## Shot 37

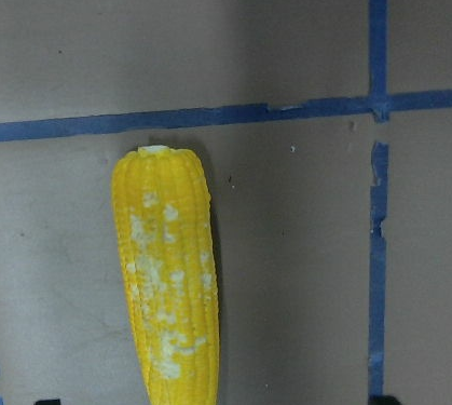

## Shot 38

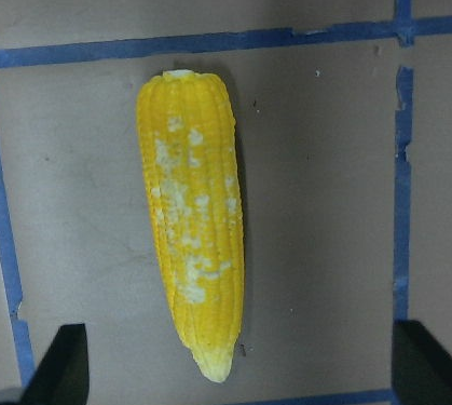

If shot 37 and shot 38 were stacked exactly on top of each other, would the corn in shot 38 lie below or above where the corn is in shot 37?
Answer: above
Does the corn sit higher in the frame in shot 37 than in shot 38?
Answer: no
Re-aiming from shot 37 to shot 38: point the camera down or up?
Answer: down
